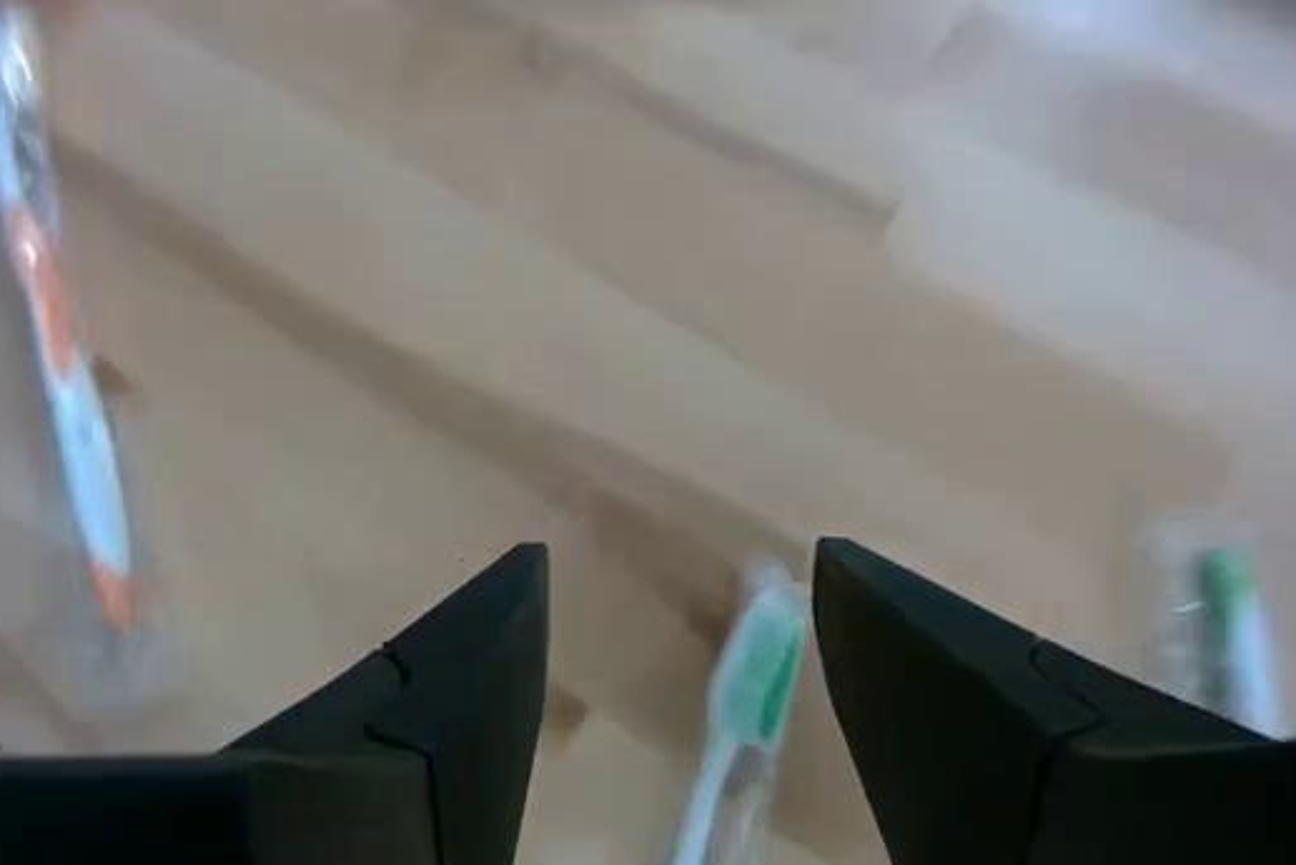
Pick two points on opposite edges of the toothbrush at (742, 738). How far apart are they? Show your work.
Physical span ≈ 1.6 cm
Edge pixels: (707, 730), (778, 747)
Span in pixels = sqrt((778 - 707)^2 + (747 - 730)^2) = 73 px
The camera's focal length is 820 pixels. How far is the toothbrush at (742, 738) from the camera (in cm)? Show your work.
Distance from the camera = focal length * physical span / span in pixels = 820 * 1.6 / 73 = 18.0 cm
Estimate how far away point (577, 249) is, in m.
0.215
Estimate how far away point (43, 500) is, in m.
0.206
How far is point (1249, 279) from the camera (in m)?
0.201
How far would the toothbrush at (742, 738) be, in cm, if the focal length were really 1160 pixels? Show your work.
Distance from the camera = focal length * physical span / span in pixels = 1160 * 1.6 / 73 = 25.4 cm
